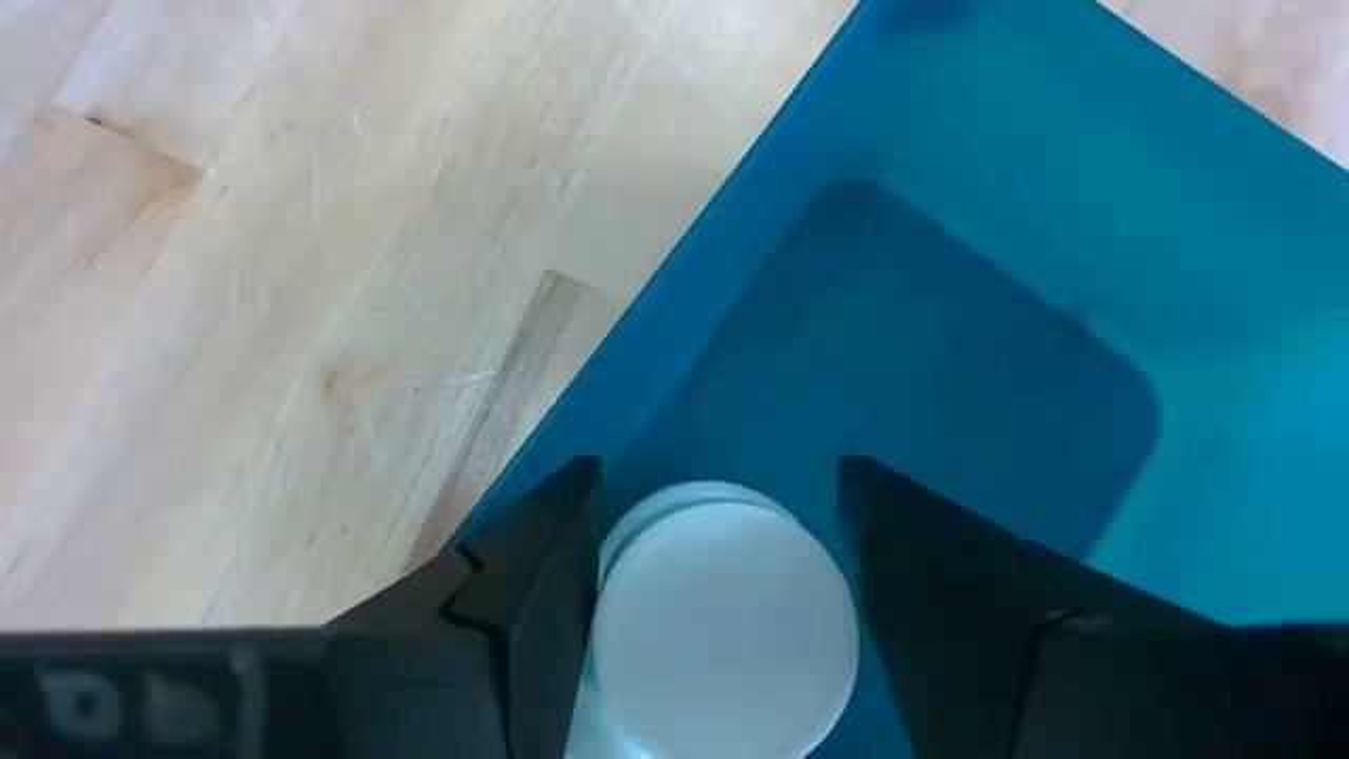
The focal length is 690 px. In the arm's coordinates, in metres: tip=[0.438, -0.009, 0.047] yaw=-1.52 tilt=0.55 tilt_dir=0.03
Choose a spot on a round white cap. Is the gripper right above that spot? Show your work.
Round white cap: pixel (724, 639)
Spot straight below the gripper: (734, 493)
Offset right in the image: about -0.005 m
Offset up in the image: about -0.017 m
Image right, in the arm's axes = (cos(yaw), sin(yaw)) = (cos(-1.52), sin(-1.52)) = (0.051, -0.999)
Image up, in the arm's axes = (-sin(yaw), cos(yaw)) = (0.999, 0.051)
Move = offset right * image right + offset up * image up = -0.005 * (0.051, -0.999) + (-0.017) * (0.999, 0.051) = (-0.017, 0.004) m
Goal = tip + move = (0.438, -0.009) + (-0.017, 0.004) = (0.421, -0.005) m
Distance to move = sqrt((-0.017)^2 + 0.004^2) = 0.017 m
Lined up (within 0.02 m)? 0.017 < 0.02, so yes
